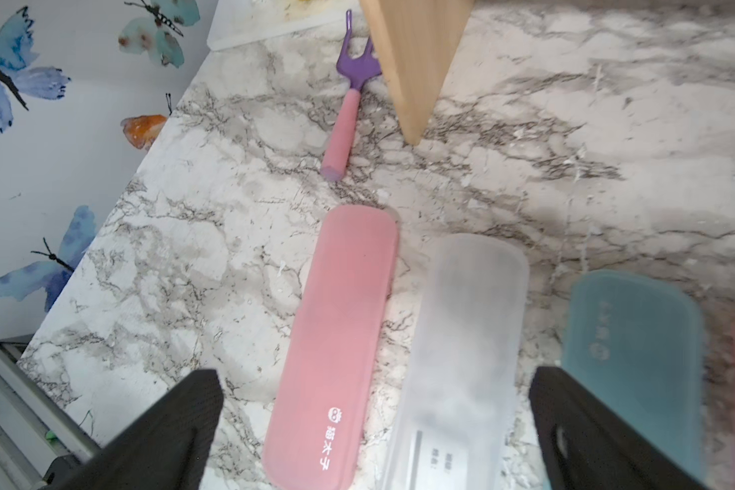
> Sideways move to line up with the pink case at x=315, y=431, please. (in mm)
Left 42 millimeters.
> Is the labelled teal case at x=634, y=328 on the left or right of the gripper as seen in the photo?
Right.
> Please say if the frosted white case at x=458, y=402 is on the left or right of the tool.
Right.
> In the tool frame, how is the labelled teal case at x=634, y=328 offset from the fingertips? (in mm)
Right 179 millimeters, then down 85 millimeters, then forward 105 millimeters.
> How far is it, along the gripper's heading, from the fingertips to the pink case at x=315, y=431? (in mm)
102 millimeters.
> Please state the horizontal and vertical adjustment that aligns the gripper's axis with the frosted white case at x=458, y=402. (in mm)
Right 69 millimeters, then down 153 millimeters.
